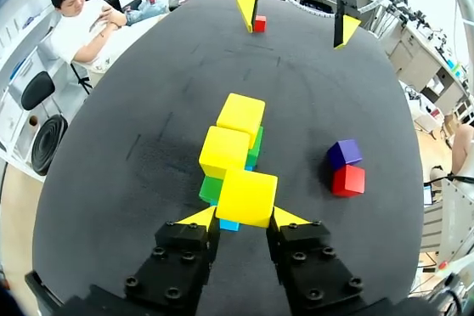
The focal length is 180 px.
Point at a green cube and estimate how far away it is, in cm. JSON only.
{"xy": [211, 188], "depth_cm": 13.8}
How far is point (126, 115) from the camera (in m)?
0.234
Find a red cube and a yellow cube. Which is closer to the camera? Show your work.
Red cube: at (348, 179), depth ≈ 17.6 cm
Yellow cube: at (248, 192), depth ≈ 9.9 cm
Depths: 9.9 < 17.6
Closer: yellow cube
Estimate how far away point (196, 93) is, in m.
0.258
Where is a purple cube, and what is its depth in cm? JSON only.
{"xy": [345, 153], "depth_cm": 19.0}
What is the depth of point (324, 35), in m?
0.378
